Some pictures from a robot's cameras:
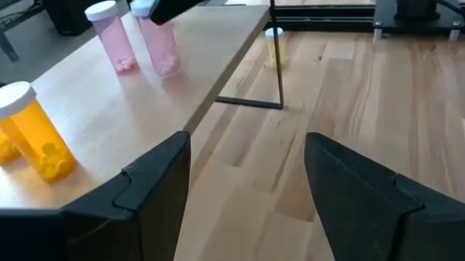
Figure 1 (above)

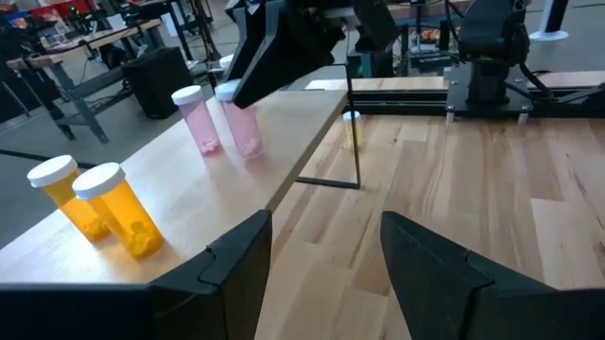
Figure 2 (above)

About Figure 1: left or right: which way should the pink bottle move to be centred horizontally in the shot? right
